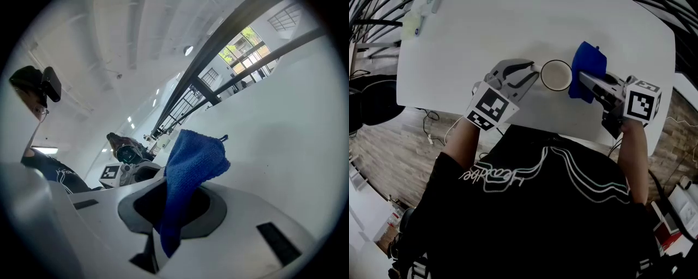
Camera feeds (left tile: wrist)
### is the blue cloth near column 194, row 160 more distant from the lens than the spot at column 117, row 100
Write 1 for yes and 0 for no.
0

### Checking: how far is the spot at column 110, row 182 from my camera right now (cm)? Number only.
16.9

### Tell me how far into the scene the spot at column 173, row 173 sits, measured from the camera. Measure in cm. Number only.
8.4

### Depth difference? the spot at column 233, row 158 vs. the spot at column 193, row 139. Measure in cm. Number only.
6.4

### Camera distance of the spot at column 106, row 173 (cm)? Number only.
19.0

